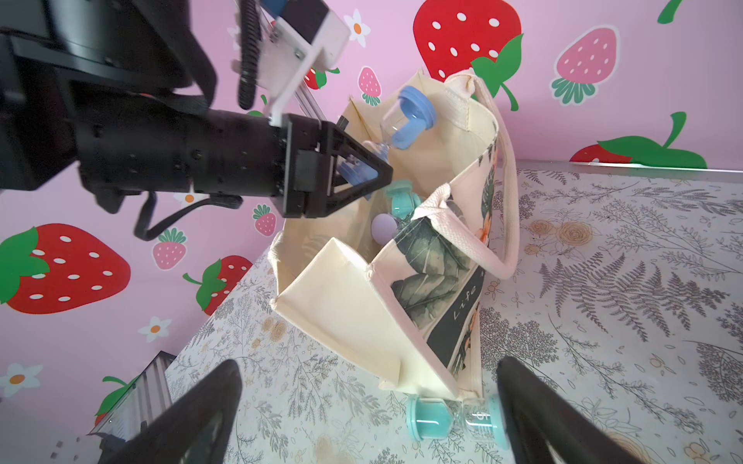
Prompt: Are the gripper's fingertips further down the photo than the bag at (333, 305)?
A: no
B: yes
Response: B: yes

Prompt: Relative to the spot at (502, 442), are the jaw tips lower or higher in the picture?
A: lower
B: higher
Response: B: higher

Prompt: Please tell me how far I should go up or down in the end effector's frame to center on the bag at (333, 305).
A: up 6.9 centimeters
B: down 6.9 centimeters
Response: B: down 6.9 centimeters

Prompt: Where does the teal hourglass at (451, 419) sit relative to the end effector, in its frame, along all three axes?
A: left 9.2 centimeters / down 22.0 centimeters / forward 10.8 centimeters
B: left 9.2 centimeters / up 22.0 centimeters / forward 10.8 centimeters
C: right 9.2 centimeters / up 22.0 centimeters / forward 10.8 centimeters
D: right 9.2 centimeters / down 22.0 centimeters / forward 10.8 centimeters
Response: D: right 9.2 centimeters / down 22.0 centimeters / forward 10.8 centimeters

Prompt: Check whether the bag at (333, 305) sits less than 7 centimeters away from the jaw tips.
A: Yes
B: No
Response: B: No

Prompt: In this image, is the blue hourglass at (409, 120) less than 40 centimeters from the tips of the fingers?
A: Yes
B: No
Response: A: Yes

